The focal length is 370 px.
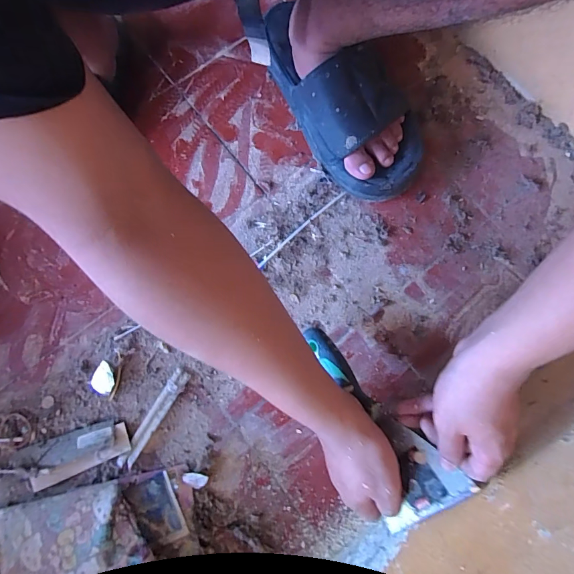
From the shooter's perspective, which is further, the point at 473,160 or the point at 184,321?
the point at 473,160

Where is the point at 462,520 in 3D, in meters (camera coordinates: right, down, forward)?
(0.145, 0.193, 0.310)

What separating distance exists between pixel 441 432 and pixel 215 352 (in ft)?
0.651

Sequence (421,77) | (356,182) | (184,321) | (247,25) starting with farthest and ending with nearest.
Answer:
(421,77) > (356,182) > (247,25) > (184,321)

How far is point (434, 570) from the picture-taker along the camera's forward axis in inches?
11.25

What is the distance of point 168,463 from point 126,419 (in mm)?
69

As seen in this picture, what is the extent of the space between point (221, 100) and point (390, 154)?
0.238m

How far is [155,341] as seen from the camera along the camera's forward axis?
1.452ft

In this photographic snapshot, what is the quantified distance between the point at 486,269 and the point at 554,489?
0.846 feet

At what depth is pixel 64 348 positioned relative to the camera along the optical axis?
0.440 meters

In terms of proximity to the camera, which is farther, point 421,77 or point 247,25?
point 421,77

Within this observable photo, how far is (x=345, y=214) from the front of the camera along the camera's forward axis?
0.474 meters

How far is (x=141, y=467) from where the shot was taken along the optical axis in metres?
0.411

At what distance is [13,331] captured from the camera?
444 millimetres

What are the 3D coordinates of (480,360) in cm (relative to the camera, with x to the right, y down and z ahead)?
(14.5, 5.5, 28.1)

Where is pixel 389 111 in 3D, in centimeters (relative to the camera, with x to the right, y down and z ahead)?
(11.7, -20.1, 42.9)

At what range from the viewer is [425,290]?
454 millimetres

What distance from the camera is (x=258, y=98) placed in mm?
506

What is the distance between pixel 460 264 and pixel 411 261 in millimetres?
59

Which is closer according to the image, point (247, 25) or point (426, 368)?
point (247, 25)

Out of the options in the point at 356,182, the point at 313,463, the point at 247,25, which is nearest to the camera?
the point at 247,25

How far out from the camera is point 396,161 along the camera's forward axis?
0.456m

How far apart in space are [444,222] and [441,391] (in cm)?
24.7
